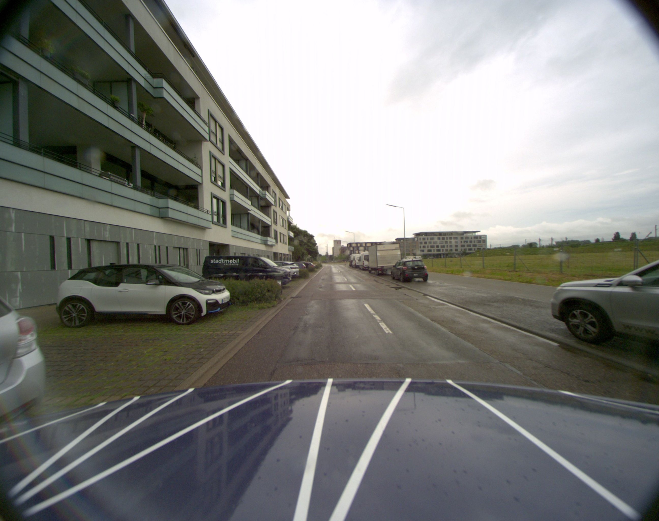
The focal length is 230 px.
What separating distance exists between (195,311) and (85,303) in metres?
2.64

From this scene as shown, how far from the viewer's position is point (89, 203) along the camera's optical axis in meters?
9.64

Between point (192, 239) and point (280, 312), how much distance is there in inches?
495

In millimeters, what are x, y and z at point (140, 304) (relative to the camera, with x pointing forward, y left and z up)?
(5717, 4689, -1028)

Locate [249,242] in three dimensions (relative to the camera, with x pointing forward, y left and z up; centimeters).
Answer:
(2840, 1001, 249)

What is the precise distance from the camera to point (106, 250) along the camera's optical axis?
10.5 meters

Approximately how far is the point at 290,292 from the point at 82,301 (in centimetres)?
787

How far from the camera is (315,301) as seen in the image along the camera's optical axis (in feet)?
30.4

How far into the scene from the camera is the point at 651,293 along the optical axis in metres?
3.26

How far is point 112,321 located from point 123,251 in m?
7.44

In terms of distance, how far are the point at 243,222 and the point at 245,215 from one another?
1022 mm

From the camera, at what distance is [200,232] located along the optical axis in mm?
17774

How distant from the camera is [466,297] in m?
9.16

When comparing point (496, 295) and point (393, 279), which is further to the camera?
point (393, 279)

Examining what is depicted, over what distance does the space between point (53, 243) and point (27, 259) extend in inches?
37.3

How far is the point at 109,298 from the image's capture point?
18.6 ft

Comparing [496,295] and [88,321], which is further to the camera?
[496,295]

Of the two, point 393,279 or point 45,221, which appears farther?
point 393,279

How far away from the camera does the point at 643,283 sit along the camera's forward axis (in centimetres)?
339

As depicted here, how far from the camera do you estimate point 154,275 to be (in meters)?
6.02

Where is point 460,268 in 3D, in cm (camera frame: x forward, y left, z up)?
(2106, -1182, -47)

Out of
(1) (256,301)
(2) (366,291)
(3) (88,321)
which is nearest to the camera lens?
(3) (88,321)

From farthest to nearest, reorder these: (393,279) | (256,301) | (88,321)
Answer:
(393,279), (256,301), (88,321)
